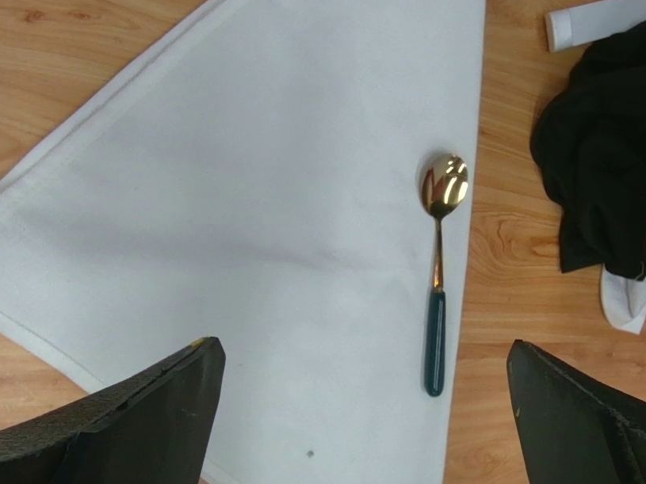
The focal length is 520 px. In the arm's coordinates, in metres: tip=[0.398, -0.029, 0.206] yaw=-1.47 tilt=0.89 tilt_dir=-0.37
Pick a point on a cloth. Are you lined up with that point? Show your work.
Cloth: at (210, 212)
Spot straight below the gripper: (212, 286)
Error right in the picture ≈ 0.000 m
Error up in the picture ≈ 0.045 m
Picture right, in the arm's axes = (cos(yaw), sin(yaw)) = (cos(-1.47), sin(-1.47)) = (0.101, -0.995)
Picture up, in the arm's axes = (-sin(yaw), cos(yaw)) = (0.995, 0.101)
Move = error right × picture right + error up × picture up = 0.000 × (0.101, -0.995) + 0.045 × (0.995, 0.101) = (0.045, 0.005) m
New position = tip + move = (0.398, -0.029) + (0.045, 0.005) = (0.443, -0.024) m
Length of the move = √(0.045² + 0.005²) = 0.045 m
Lined up (within 0.02 m)? 0.045 ≥ 0.02, so no
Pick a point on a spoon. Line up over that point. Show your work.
Spoon: at (445, 179)
Spot straight below the gripper: (212, 286)
Error right in the picture ≈ 0.168 m
Error up in the picture ≈ 0.074 m
Picture right, in the arm's axes = (cos(yaw), sin(yaw)) = (cos(-1.47), sin(-1.47)) = (0.101, -0.995)
Picture up, in the arm's axes = (-sin(yaw), cos(yaw)) = (0.995, 0.101)
Move = error right × picture right + error up × picture up = 0.168 × (0.101, -0.995) + 0.074 × (0.995, 0.101) = (0.091, -0.160) m
New position = tip + move = (0.398, -0.029) + (0.091, -0.160) = (0.489, -0.189) m
Length of the move = √(0.091² + (-0.160)²) = 0.184 m
Lined up to begin with (within 0.02 m)? 0.184 ≥ 0.02, so no
